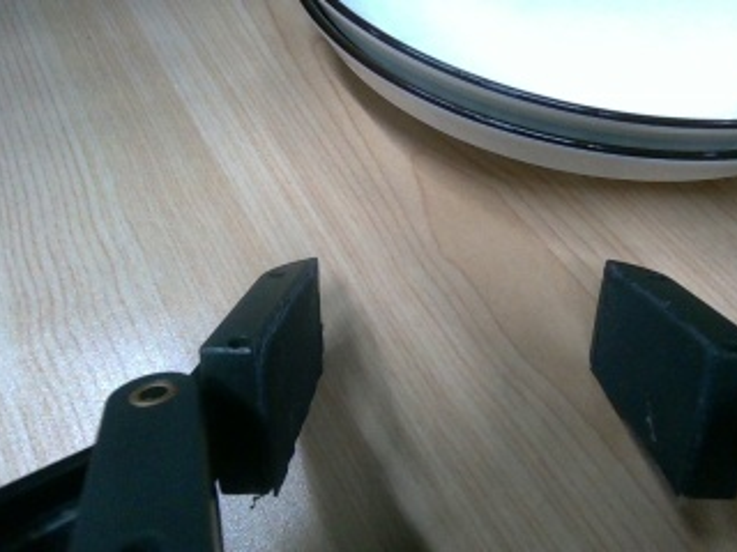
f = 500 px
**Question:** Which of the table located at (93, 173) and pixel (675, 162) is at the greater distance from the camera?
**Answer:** As for the table located at (93, 173) and pixel (675, 162), the farther away is the table located at (93, 173).

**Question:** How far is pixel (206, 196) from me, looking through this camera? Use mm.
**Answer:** The distance from the camera to pixel (206, 196) is 133 mm.

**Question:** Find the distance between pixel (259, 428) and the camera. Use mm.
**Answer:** The distance between the lens and pixel (259, 428) is 69 mm.

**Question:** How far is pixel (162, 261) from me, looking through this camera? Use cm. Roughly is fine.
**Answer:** The distance from the camera to pixel (162, 261) is 12 cm.

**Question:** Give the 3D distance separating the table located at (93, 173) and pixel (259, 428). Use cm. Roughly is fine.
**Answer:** The real-world distance between the table located at (93, 173) and pixel (259, 428) is approximately 10 cm.

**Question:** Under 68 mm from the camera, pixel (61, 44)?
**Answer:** no

